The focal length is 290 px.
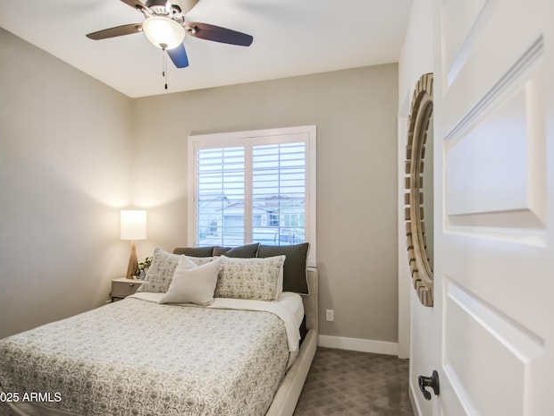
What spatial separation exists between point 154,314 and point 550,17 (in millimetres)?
2398

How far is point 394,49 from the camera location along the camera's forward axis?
267 centimetres

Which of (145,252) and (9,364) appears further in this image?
(145,252)

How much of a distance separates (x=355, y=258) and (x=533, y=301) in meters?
2.69

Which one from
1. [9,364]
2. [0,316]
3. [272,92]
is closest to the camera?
[9,364]

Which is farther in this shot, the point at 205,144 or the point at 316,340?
the point at 205,144

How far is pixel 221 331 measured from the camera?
1806mm

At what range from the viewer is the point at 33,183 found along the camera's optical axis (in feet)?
8.61

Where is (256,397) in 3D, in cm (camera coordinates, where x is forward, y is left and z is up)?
(147, 10, -95)

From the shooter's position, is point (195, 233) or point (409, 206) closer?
point (409, 206)

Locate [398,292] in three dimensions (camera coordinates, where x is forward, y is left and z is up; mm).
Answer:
(2801, -1173, -807)

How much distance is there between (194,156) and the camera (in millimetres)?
3523

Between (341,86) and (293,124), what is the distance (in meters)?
0.63

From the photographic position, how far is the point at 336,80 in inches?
121

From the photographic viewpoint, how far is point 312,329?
2909 millimetres

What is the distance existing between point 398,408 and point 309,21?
2956 mm

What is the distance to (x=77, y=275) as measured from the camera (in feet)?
9.92

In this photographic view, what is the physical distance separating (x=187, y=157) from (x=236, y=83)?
1.05m

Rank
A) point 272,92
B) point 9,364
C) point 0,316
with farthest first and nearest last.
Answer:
1. point 272,92
2. point 0,316
3. point 9,364

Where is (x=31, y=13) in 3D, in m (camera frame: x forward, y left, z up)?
(2.21, 1.85, 1.47)

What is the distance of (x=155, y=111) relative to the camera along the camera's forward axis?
3.72 metres

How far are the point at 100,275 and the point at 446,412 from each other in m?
3.53

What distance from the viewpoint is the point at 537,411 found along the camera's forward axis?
1.21 ft
